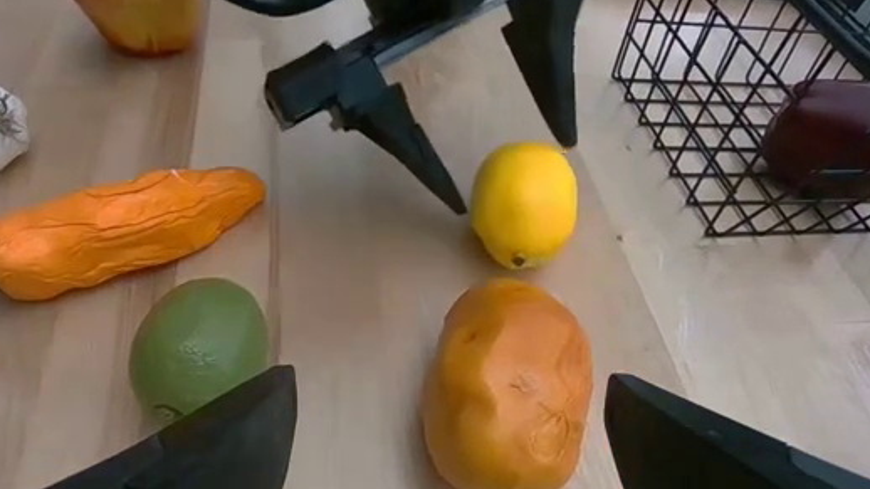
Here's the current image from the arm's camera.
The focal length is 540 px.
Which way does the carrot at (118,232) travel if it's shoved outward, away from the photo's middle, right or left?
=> left
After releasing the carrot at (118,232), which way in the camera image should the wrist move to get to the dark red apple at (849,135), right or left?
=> right
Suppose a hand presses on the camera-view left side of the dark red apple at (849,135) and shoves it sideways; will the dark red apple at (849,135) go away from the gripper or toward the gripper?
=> away from the gripper
